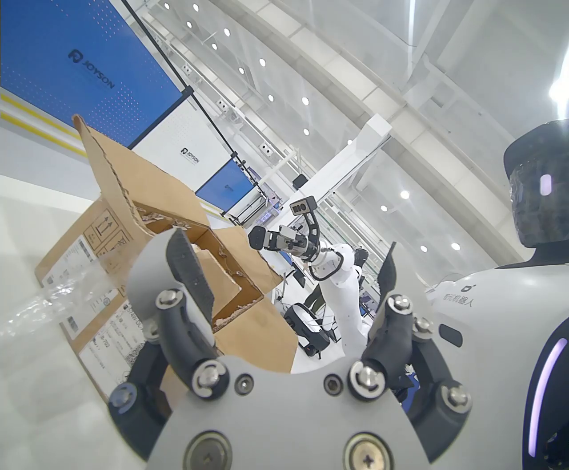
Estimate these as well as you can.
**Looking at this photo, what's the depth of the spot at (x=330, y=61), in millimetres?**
Approximately 4732 millimetres

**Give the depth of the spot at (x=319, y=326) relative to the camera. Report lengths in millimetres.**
Approximately 2928 millimetres

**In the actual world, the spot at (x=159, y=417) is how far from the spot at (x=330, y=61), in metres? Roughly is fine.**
Approximately 6.27 metres

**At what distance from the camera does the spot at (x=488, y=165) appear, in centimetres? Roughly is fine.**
Approximately 423 centimetres

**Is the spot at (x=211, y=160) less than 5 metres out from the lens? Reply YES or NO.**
YES

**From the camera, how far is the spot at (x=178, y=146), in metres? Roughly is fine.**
Approximately 2.58 metres

